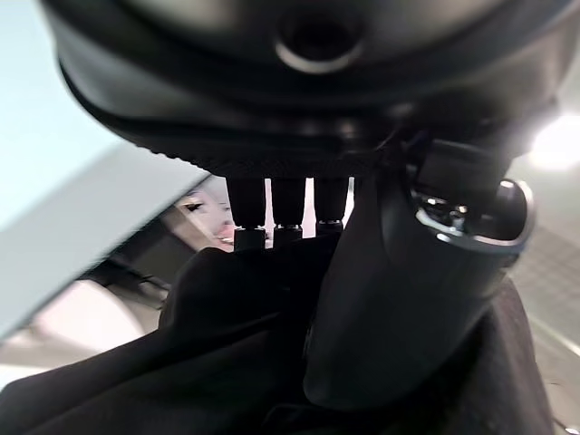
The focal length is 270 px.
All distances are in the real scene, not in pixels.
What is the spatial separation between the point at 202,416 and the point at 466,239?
7.7 cm

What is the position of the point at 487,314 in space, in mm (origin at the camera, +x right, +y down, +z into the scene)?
(49, 23, 73)

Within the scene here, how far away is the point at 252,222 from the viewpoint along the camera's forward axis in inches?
5.69

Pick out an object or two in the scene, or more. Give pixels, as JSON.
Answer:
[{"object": "black garment", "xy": [227, 363]}]

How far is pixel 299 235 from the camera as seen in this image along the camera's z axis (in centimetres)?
14.5

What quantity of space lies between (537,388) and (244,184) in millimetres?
122

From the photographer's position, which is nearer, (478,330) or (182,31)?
(182,31)

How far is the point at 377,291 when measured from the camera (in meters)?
0.067

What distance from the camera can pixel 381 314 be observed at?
6.9 centimetres

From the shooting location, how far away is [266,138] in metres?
0.063

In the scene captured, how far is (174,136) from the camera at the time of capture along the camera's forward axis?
65 mm

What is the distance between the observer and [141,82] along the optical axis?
52 millimetres

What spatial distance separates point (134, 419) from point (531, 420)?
96 millimetres

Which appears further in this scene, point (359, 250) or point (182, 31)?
point (359, 250)

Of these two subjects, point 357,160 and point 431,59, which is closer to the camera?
point 431,59

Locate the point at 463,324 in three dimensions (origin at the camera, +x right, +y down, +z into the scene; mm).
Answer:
(39, 23, 67)

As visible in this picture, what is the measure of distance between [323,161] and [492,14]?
4.5cm

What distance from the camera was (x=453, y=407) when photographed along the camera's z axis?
6.6 cm
